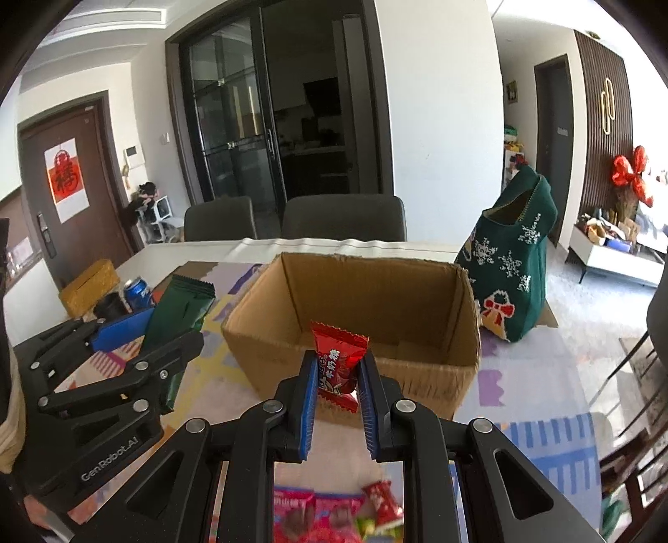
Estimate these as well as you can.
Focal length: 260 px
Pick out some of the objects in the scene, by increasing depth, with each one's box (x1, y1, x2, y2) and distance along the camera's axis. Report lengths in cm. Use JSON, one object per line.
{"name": "green fabric gift bag", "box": [456, 166, 557, 342], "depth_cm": 29.9}
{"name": "cardboard box", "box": [222, 253, 481, 426], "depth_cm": 32.0}
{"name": "black chair", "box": [282, 194, 406, 242], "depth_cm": 69.2}
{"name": "black chair", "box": [184, 196, 257, 241], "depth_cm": 89.8}

